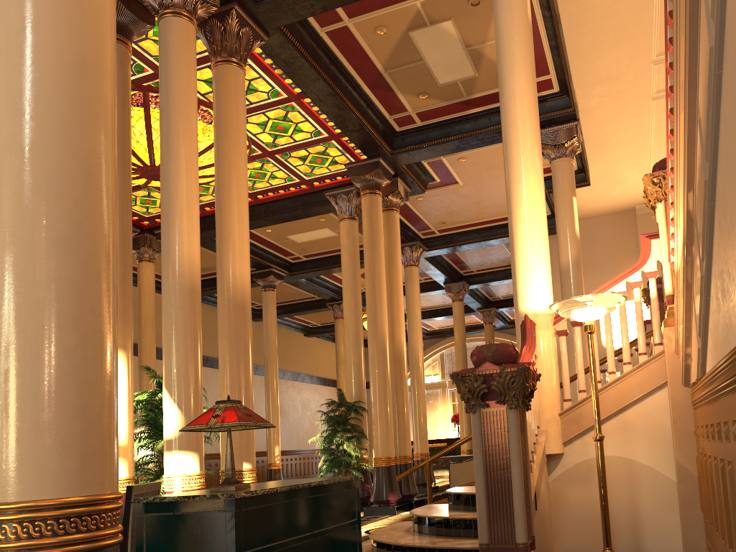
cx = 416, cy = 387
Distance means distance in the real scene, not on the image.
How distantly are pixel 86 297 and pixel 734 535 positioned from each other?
2.99m

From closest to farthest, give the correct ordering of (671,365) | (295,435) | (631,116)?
(671,365), (631,116), (295,435)

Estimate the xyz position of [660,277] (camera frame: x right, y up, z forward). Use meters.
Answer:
(3.58, 1.62, 9.23)

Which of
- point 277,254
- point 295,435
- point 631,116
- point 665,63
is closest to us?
point 665,63

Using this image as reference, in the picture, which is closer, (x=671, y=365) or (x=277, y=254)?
(x=671, y=365)

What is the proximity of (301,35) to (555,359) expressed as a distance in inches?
207

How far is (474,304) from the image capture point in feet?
71.1

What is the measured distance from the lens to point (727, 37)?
90.2 inches

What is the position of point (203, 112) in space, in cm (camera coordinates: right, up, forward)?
(-314, 395, 899)

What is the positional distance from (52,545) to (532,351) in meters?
4.09

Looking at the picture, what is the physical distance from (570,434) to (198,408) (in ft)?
11.1

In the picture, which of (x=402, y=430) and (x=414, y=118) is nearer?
(x=414, y=118)

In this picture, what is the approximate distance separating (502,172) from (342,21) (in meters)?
5.19

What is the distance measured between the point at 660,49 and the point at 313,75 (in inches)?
190

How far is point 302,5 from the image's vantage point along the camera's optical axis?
268 inches

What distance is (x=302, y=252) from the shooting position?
15.9 meters

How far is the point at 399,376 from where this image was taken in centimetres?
1103

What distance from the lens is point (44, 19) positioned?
1.75 m

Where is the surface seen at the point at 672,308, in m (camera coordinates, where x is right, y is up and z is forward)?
(2.08, 0.64, 5.10)

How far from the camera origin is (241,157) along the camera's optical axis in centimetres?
680

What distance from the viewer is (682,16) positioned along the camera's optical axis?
290cm

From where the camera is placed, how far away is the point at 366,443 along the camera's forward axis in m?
11.3

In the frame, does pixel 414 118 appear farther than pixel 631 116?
No
